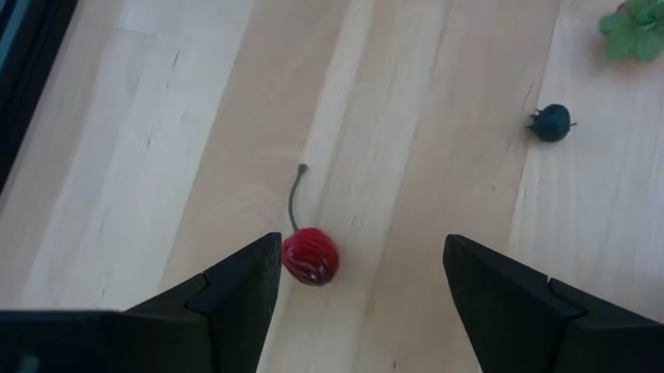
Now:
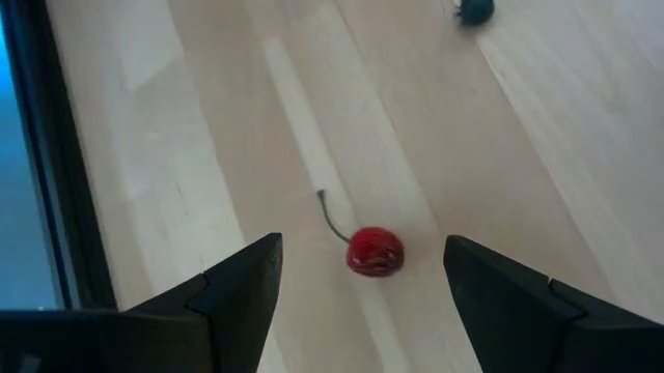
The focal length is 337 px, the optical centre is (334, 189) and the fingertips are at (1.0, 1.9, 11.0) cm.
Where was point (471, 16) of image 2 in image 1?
[542, 127]
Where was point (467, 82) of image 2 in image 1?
[493, 177]
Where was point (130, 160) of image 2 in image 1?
out of view
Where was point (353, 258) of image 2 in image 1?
[288, 249]
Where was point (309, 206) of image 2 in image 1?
[283, 171]
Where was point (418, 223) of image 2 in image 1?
[366, 252]
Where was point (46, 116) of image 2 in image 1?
out of view
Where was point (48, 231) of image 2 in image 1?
out of view
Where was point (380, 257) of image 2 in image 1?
[311, 265]
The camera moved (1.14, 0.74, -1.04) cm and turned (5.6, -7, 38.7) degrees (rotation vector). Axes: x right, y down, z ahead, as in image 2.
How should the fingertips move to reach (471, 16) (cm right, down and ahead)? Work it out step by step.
In image 1: (542, 127)
Lens distortion: small
Corrected for the turn = (542, 127) rotated by (-5.6, 7, -38.7) degrees = (512, 21)
Parallax in x = 512 - 471 = 41 px
Pixels from centre = 512 - 334 = 178 px
Depth = (focal length × move right - pixels from centre × move ahead) / parallax = (337 × 1.14 - 178 × (-1.04)) / 41 = (384.18 - (-185.12)) / 41 = 569.3 / 41 = 13.9 cm
Right of the camera ≈ 5.7 cm
Down from the camera ≈ -7.3 cm
Offset = (right, down, depth) - fingertips = (5.7, -7.3, 13.9) - (1.0, 1.9, 11.0) = (4.7, -9.2, 2.9) cm
Would closing now pinch that exact spot? no
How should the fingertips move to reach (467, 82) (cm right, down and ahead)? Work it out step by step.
In image 1: (493, 177)
Lens distortion: small
Corrected for the turn = (493, 177) rotated by (-5.6, 7, -38.7) degrees = (506, 92)
Parallax in x = 506 - 467 = 39 px
Pixels from centre = 506 - 334 = 172 px
Depth = (focal length × move right - pixels from centre × move ahead) / parallax = (337 × 1.14 - 172 × (-1.04)) / 39 = (384.18 - (-178.88)) / 39 = 563.06 / 39 = 14.4 cm
Right of the camera = (x - centre x) × depth / focal length = (467 - 334) × 14.4 / 337 = 5.7 cm
Down from the camera = (y - centre y) × depth / focal length = (82 - 189) × 14.4 / 337 = -4.6 cm
Offset = (right, down, depth) - fingertips = (5.7, -4.6, 14.4) - (1.0, 1.9, 11.0) = (4.7, -6.5, 3.4) cm
Would closing now pinch that exact spot? no
